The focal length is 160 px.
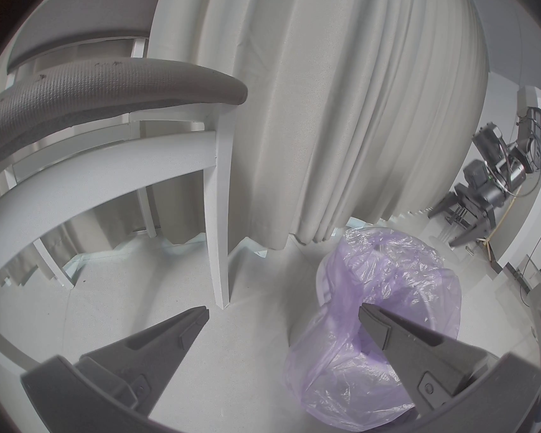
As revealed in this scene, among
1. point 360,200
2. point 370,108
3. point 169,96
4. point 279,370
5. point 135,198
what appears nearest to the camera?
point 169,96

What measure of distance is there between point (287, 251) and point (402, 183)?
2.445ft

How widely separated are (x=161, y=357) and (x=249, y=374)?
1.118 ft

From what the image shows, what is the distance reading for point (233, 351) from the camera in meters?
0.291

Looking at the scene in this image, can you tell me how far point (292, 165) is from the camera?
1.370ft

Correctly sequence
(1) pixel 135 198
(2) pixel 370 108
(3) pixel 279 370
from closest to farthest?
1. (3) pixel 279 370
2. (2) pixel 370 108
3. (1) pixel 135 198

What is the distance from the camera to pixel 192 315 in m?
0.077

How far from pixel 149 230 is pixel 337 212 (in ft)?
2.216

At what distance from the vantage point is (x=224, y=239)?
25.9 cm

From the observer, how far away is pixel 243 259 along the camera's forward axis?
528 mm

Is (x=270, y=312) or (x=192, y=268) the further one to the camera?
(x=192, y=268)

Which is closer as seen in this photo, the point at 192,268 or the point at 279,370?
the point at 279,370

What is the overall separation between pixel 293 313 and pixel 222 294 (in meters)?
0.200

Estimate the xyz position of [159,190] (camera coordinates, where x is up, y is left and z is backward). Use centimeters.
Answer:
(7.6, 31.0, -40.8)

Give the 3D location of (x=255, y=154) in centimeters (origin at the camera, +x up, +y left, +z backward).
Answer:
(16.5, 4.1, -42.8)

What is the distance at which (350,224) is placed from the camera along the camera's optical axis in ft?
2.883

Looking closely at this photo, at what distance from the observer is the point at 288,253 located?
58.9 centimetres

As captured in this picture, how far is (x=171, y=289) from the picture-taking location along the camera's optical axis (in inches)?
15.35

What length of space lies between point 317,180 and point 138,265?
2.057 ft

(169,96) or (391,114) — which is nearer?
(169,96)

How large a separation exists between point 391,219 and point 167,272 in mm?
1367

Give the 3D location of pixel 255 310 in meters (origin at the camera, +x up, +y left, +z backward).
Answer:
(-0.242, 0.041, -0.387)

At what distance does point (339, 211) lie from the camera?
0.570 m
